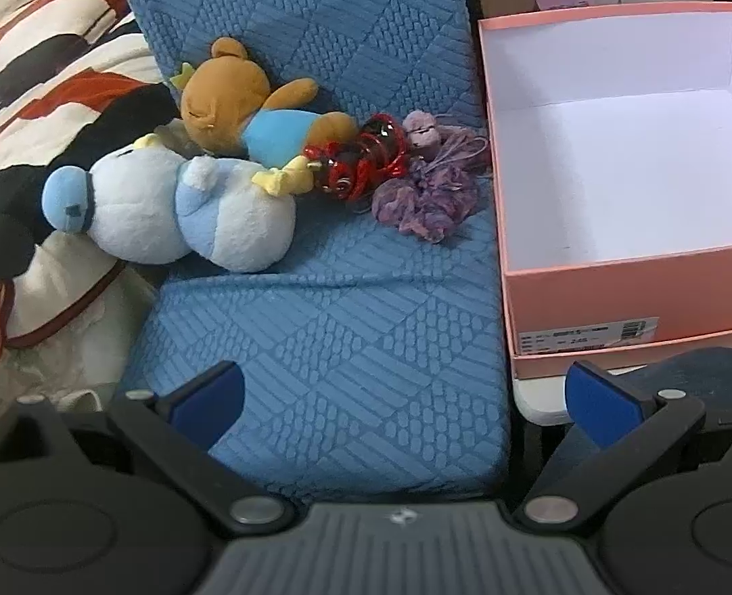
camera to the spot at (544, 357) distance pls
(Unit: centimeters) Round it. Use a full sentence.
From the viewpoint of this photo, the spot at (544, 357) is 30 cm away.

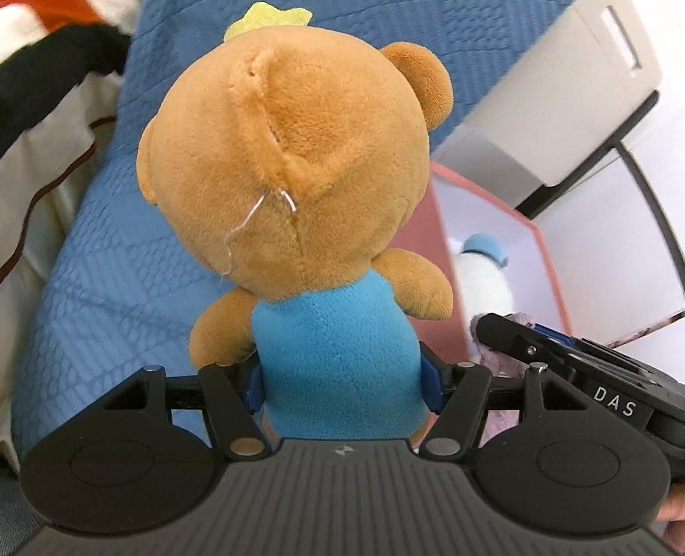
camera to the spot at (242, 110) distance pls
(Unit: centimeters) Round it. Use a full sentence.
From the viewpoint of this photo, the spot at (242, 110) is 7 cm away.

